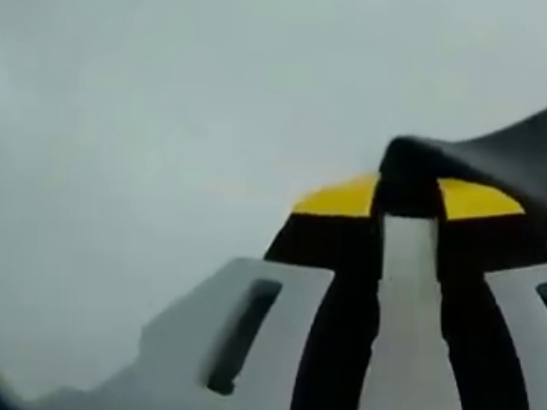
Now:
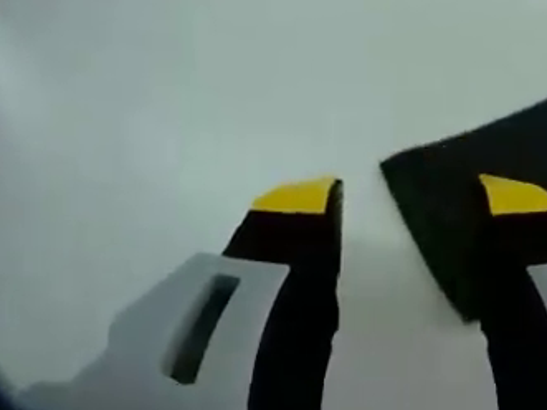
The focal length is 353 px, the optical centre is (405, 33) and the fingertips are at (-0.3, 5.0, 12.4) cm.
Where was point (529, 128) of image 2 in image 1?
[538, 137]
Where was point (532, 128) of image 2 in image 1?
[541, 137]
